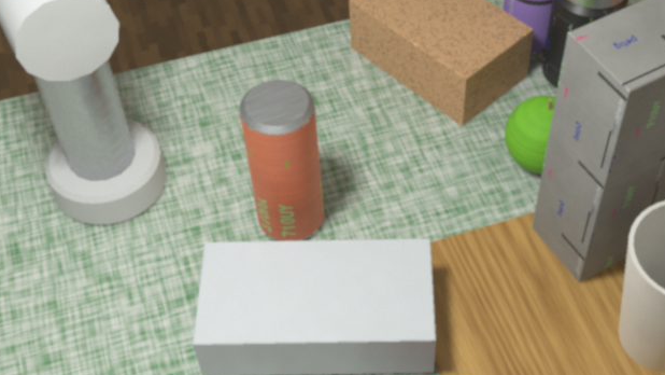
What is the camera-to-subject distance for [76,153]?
0.776 m

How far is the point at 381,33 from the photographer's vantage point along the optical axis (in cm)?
88.0

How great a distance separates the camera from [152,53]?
209.8 centimetres

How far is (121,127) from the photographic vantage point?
777 mm

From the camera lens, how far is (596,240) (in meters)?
0.718

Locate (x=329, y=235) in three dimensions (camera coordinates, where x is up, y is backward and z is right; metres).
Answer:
(-0.038, -0.798, -0.002)

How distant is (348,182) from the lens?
32.76 inches

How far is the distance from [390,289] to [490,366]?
9.3 cm

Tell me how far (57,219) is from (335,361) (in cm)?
27.1

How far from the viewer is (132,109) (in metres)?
0.896

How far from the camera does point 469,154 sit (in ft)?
2.774

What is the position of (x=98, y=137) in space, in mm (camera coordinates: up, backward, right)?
(37, -764, -175)

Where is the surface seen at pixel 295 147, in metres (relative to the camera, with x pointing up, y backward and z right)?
(0.028, -0.708, -0.026)

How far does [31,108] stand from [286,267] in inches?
12.63

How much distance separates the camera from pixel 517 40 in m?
0.847
